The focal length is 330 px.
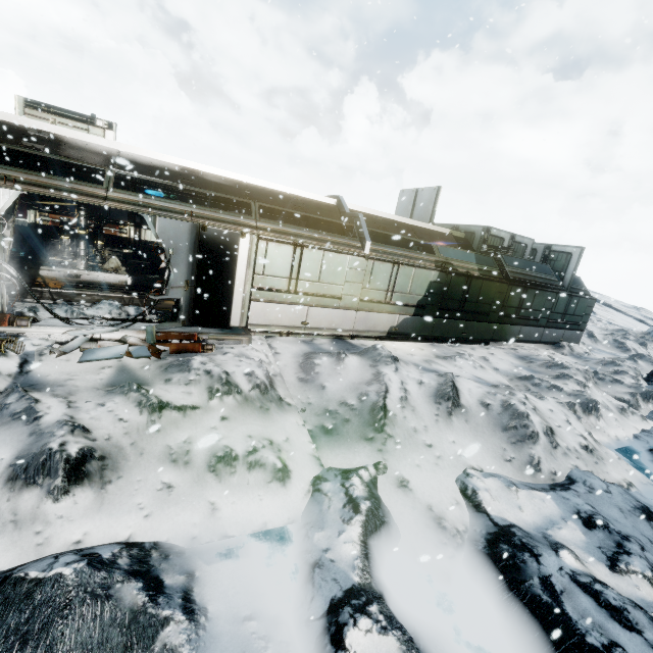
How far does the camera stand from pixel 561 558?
15.3ft

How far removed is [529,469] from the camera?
7.02 meters

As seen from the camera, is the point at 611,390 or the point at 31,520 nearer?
the point at 31,520

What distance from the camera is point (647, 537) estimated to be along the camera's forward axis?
18.9 ft

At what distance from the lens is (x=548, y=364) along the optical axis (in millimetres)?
12633

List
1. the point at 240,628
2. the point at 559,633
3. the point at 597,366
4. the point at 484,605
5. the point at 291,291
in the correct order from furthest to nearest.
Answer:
the point at 597,366 → the point at 291,291 → the point at 484,605 → the point at 559,633 → the point at 240,628

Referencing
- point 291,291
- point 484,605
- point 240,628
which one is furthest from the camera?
point 291,291

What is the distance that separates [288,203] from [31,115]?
8584mm

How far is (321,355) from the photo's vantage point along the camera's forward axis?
8953 millimetres

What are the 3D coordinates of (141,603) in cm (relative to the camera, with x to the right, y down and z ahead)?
(-187, 279, 329)

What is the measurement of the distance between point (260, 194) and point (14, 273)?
6.89 metres

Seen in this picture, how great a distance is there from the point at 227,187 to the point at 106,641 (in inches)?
416

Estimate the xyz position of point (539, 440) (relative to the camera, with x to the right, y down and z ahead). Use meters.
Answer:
(5.00, 2.67, 7.67)

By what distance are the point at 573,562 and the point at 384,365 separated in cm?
509

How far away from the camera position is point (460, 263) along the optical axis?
13172 millimetres

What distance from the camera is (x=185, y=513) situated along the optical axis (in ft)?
14.9

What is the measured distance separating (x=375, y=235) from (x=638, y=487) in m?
13.4

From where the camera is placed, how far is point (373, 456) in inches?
250

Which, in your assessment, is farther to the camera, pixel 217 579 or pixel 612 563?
pixel 612 563

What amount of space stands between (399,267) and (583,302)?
11.9m

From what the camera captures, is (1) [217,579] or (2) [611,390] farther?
(2) [611,390]

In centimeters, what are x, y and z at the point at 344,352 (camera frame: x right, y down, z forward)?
(49, 71, 891)

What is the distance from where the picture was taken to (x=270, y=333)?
10.0m
